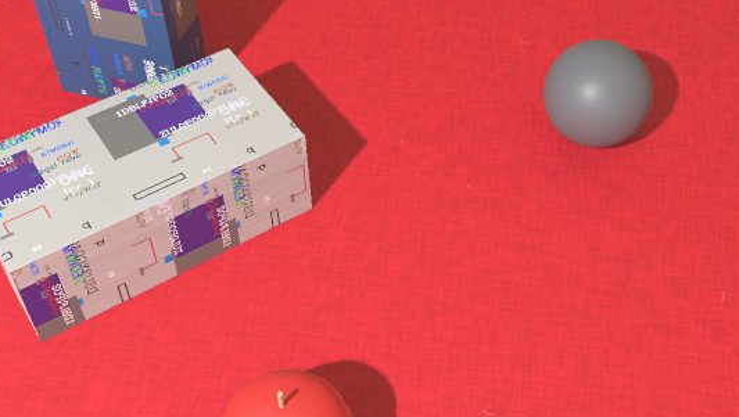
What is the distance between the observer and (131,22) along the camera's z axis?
2.060 ft

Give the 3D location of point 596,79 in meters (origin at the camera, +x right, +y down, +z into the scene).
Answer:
(0.133, -0.076, 0.606)

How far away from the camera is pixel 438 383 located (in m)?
0.55

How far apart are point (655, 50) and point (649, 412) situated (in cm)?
28.5

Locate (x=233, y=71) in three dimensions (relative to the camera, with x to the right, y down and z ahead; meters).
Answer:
(-0.080, -0.081, 0.614)

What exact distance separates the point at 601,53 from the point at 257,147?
0.21m

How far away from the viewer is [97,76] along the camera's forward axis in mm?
676

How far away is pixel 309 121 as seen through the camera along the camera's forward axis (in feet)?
2.22

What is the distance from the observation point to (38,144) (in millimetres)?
578

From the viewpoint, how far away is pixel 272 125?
1.915 ft

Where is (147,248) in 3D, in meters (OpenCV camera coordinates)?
(-0.119, 0.021, 0.567)

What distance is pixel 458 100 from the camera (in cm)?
68.5

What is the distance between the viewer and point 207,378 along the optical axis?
55.2cm

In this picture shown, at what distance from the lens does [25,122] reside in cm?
68.1
